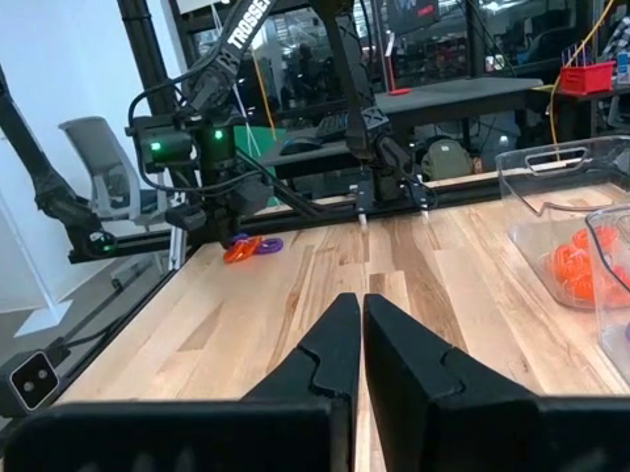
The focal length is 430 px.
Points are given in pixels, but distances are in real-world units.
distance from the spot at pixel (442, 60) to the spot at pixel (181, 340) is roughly 298.0 cm
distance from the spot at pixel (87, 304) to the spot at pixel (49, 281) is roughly 30.8 cm
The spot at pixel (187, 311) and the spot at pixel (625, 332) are 47.2 cm apart.
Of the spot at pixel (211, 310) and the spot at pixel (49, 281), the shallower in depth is the spot at pixel (211, 310).
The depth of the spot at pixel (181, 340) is 49.3 cm.
